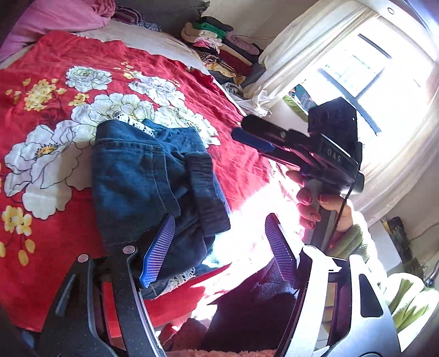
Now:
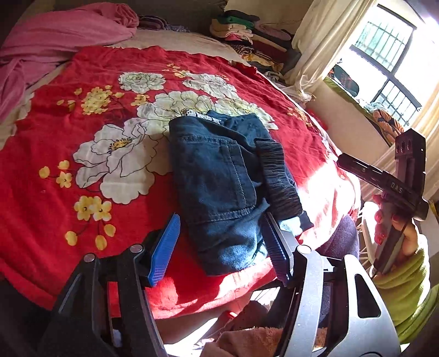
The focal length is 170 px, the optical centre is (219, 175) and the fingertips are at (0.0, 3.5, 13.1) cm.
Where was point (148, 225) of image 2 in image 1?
[63, 245]
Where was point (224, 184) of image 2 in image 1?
[143, 203]
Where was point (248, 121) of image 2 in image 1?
[185, 135]
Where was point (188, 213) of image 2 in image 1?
[104, 233]
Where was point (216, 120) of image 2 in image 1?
[149, 130]
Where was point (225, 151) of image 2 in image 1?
[147, 163]
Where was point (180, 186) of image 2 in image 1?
[97, 203]
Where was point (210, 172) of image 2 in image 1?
[129, 189]
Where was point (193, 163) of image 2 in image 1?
[112, 177]
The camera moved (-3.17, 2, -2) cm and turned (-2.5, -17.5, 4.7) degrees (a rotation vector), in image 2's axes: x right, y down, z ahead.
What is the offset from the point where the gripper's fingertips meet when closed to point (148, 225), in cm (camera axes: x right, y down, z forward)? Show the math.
Match in image 1: (63, 245)
Lens distortion: too large to triangulate
Depth by eye ≈ 16.0 cm
Right of the camera ≈ -7.4 cm
Down from the camera ≈ 5.2 cm
Offset = (right, down, depth) − fingertips = (-7.4, 5.2, 16.0) − (0.0, 3.5, 13.1) = (-7.4, 1.7, 2.9) cm
Is that point where the fingertips would close? no
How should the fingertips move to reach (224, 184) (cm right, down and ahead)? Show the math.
Match in image 1: (143, 203)
Lens distortion: too large to triangulate
Depth by eye ≈ 17.2 cm
Right of the camera = (x − centre x) × depth / focal length = (224 − 219) × 17.2 / 170 = 0.5 cm
Down from the camera = (y − centre y) × depth / focal length = (184 − 175) × 17.2 / 170 = 0.9 cm
Offset = (right, down, depth) − fingertips = (0.5, 0.9, 17.2) − (0.0, 3.5, 13.1) = (0.5, -2.6, 4.1) cm
Is that point where the fingertips would close? no
